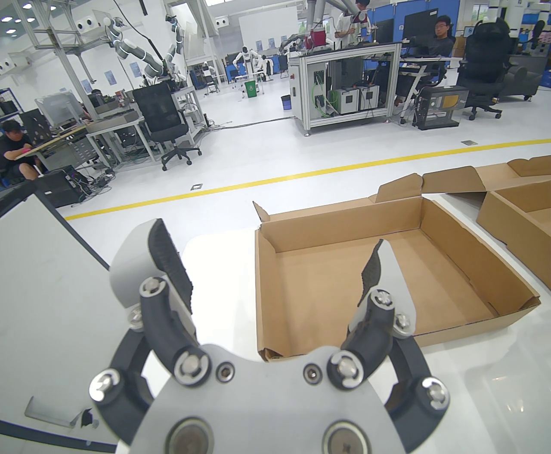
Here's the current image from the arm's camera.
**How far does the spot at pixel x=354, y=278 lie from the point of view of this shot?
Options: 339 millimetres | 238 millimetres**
339 millimetres

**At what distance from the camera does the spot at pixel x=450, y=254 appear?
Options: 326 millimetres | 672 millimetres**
326 millimetres

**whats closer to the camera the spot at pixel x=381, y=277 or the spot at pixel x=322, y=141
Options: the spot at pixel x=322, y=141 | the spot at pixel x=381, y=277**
the spot at pixel x=381, y=277

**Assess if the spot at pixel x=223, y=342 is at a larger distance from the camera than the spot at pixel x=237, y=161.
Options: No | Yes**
No

